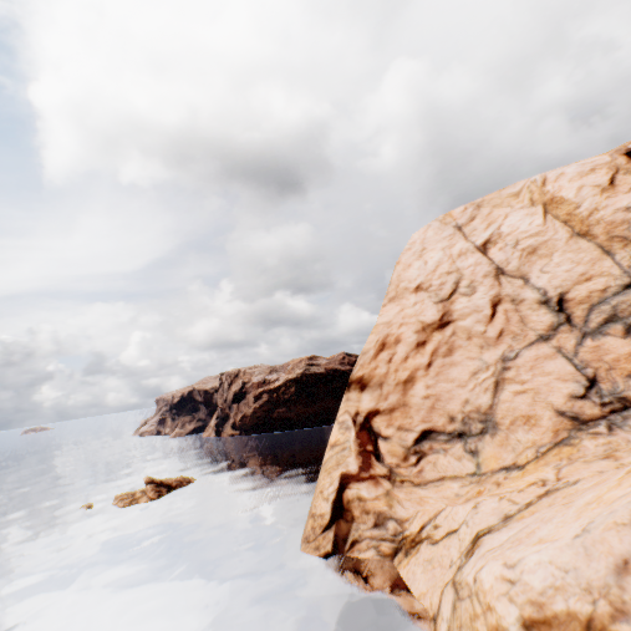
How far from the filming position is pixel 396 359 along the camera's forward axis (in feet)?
129

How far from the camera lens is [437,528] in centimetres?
2471

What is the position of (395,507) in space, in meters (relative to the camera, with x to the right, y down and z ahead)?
(5.52, 13.39, 29.06)

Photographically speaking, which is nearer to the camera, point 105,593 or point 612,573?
point 612,573

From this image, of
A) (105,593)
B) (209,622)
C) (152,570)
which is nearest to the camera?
(209,622)

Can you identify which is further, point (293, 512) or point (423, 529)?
point (293, 512)

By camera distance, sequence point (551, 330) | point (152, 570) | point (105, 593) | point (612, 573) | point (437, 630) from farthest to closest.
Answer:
point (551, 330) > point (152, 570) > point (105, 593) > point (437, 630) > point (612, 573)

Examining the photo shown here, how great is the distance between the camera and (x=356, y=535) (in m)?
28.4

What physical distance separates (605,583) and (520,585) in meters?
2.59

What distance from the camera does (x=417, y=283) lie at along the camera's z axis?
42.6 metres

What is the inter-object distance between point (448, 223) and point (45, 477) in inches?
3294

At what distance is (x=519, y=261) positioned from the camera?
117 ft

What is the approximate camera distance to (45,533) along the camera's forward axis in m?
41.3

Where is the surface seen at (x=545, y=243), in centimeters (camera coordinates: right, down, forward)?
(1926, -615, 3396)

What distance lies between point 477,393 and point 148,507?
3753 centimetres

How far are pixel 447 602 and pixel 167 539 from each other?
1016 inches

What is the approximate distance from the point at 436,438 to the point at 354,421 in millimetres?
7427

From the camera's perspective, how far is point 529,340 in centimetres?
3257

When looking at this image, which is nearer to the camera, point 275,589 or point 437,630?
point 437,630

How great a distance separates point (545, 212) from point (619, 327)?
11779 millimetres

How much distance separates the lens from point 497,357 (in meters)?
33.7

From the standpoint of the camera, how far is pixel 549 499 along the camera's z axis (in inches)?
801

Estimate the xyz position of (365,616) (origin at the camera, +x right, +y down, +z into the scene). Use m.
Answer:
(2.43, 14.96, 20.87)
